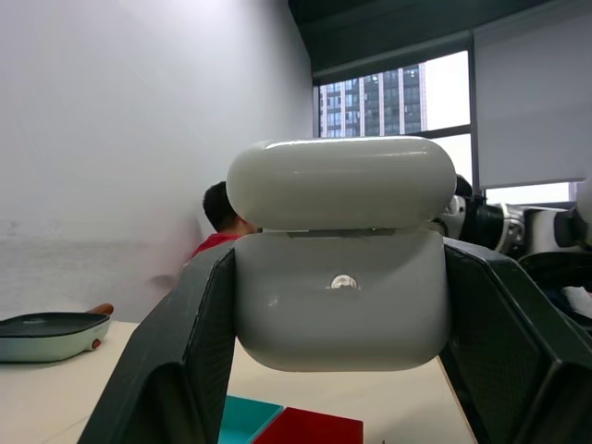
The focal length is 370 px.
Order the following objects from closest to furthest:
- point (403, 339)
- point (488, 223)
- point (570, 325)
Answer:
1. point (570, 325)
2. point (403, 339)
3. point (488, 223)

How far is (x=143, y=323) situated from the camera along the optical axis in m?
0.066

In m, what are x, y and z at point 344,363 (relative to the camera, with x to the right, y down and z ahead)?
(0.012, 0.032, 0.084)

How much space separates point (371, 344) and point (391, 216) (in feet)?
0.095

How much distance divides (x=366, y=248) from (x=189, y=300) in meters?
0.042

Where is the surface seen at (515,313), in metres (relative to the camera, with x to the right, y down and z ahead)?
(0.038, 0.015, 0.063)

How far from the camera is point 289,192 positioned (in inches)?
3.20

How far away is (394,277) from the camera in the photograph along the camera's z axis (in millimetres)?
84

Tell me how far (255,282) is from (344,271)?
0.84 inches

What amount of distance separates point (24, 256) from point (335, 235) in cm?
96.4

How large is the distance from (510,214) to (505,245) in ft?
0.100

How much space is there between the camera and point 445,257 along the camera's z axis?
0.295ft

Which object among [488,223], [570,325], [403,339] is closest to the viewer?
[570,325]

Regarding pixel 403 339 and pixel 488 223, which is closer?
pixel 403 339

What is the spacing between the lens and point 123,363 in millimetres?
61

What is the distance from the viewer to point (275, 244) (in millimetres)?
90

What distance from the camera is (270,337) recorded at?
8.4 cm

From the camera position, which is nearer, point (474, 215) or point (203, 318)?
point (203, 318)

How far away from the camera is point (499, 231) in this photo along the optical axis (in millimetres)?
337

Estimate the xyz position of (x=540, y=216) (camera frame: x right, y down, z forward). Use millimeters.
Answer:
(227, -9, 333)

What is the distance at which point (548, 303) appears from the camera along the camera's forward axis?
0.211ft

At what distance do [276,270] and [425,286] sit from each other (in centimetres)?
3.5
